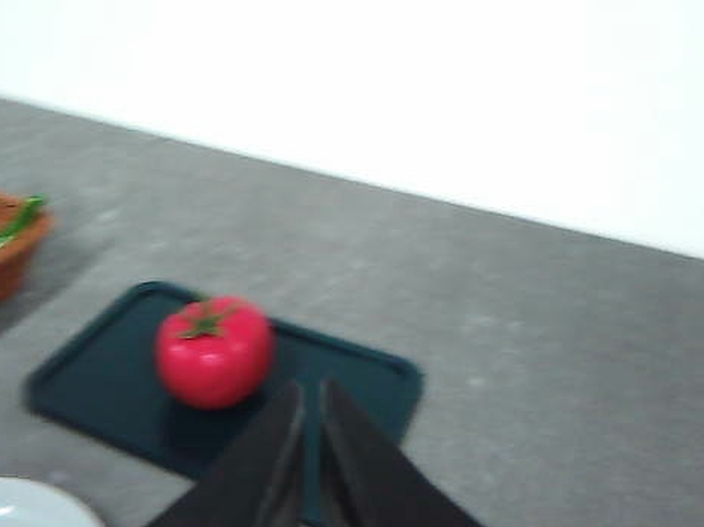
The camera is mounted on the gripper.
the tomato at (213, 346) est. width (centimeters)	7.9
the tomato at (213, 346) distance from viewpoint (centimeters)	45.7
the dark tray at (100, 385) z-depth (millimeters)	506
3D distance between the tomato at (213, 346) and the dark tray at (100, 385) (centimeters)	10.9
